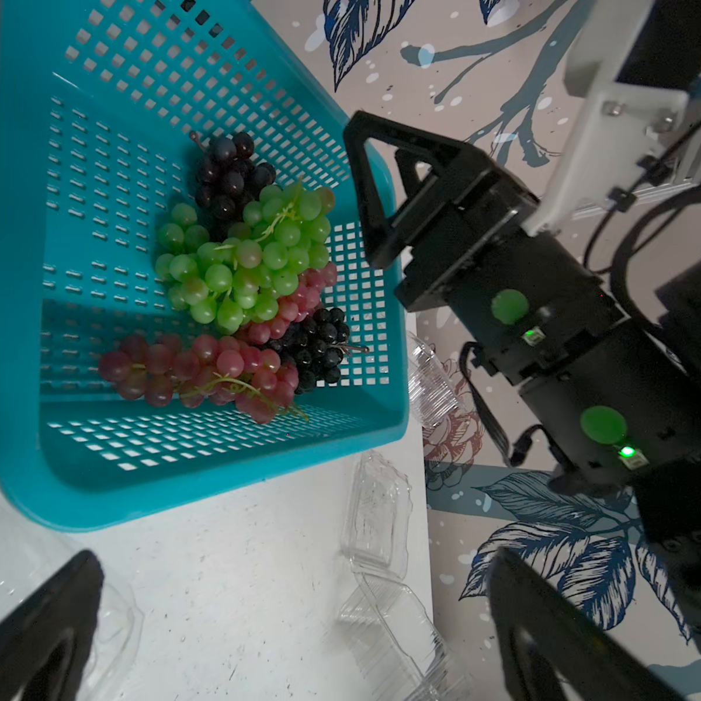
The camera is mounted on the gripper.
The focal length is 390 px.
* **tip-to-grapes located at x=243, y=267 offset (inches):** 1 left, 0 up, 8 forward
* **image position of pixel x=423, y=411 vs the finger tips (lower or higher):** higher
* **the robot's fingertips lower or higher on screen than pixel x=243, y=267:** lower
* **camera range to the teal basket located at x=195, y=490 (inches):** 7
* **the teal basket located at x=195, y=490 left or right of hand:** left
